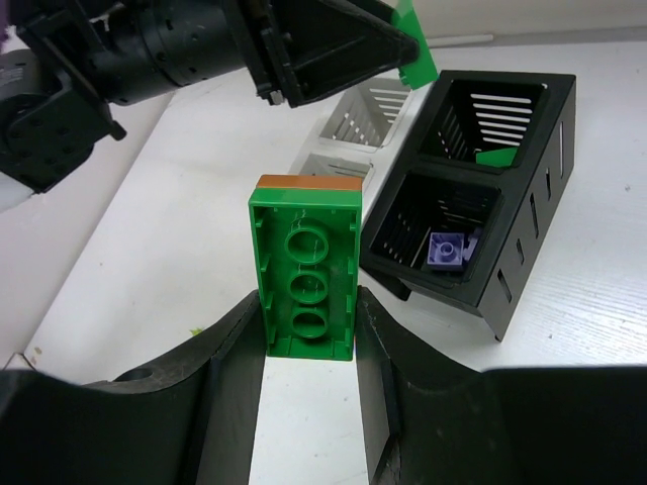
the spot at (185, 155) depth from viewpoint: 0.74m
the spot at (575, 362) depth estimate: 0.33m
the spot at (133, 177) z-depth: 0.81m
